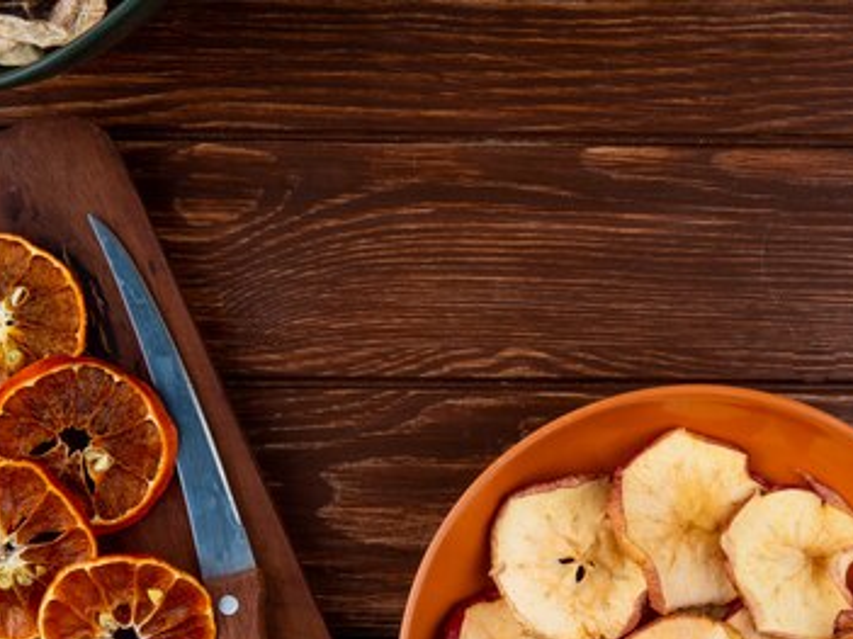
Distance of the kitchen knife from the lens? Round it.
27 inches.
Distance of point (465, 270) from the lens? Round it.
28 inches.
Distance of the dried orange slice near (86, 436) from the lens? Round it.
27 inches.
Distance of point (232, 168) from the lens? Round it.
28 inches.
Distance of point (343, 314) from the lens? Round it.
28 inches.
